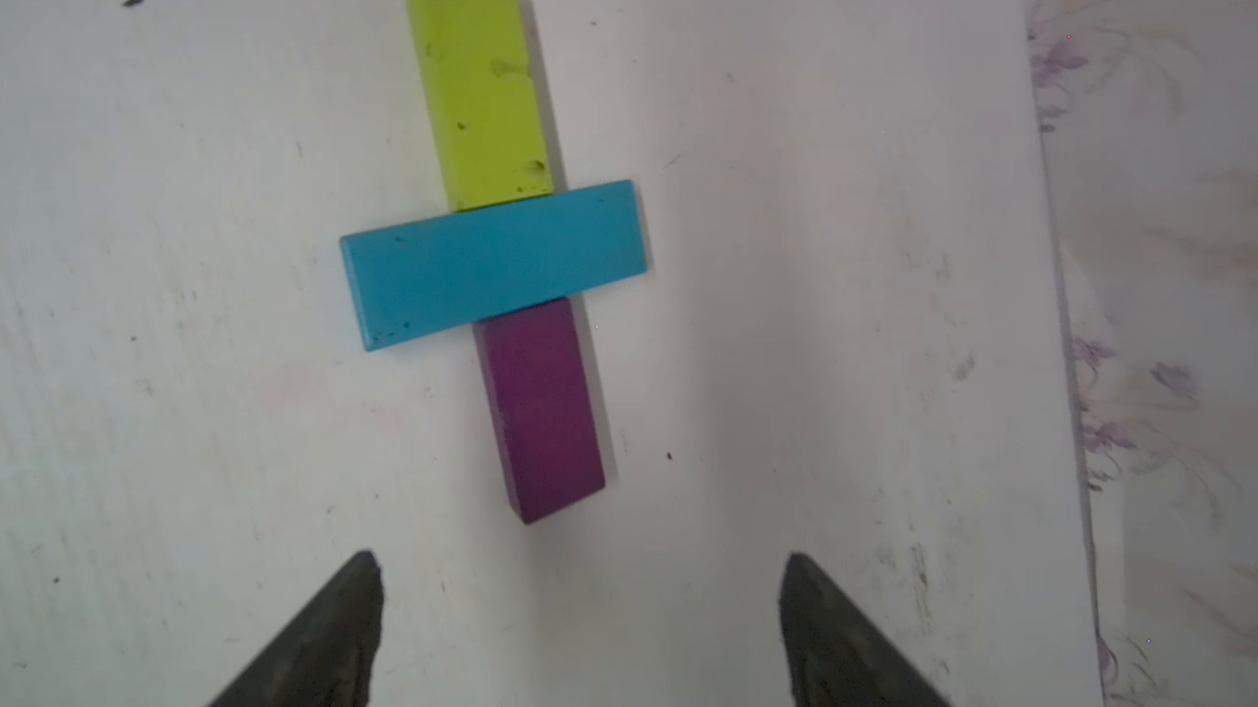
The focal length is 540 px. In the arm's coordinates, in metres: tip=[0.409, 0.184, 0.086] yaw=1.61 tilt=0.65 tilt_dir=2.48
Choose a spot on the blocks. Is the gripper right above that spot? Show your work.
Blocks: pixel (495, 262)
Where the gripper would land: (457, 452)
Gap right in the image ≈ 0.007 m
Gap up in the image ≈ 0.056 m
Image right, in the arm's axes = (cos(yaw), sin(yaw)) = (cos(1.61), sin(1.61)) = (-0.039, 0.999)
Image up, in the arm's axes = (-sin(yaw), cos(yaw)) = (-0.999, -0.039)
Move = gap right × image right + gap up × image up = 0.007 × (-0.039, 0.999) + 0.056 × (-0.999, -0.039) = (-0.056, 0.005) m
Goal = tip + move = (0.409, 0.184) + (-0.056, 0.005) = (0.353, 0.189) m
Distance to move = √((-0.056)² + 0.005²) = 0.056 m
Lined up (within 0.02 m)? 0.056 ≥ 0.02, so no
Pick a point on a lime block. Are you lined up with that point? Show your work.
Lime block: pixel (479, 88)
Where the gripper would land: (457, 452)
Gap right in the image ≈ 0.001 m
Gap up in the image ≈ 0.103 m
Image right, in the arm's axes = (cos(yaw), sin(yaw)) = (cos(1.61), sin(1.61)) = (-0.039, 0.999)
Image up, in the arm's axes = (-sin(yaw), cos(yaw)) = (-0.999, -0.039)
Move = gap right × image right + gap up × image up = 0.001 × (-0.039, 0.999) + 0.103 × (-0.999, -0.039) = (-0.103, -0.003) m
Goal = tip + move = (0.409, 0.184) + (-0.103, -0.003) = (0.306, 0.181) m
Distance to move = √((-0.103)² + (-0.003)²) = 0.103 m
Lined up (within 0.02 m)? 0.103 ≥ 0.02, so no
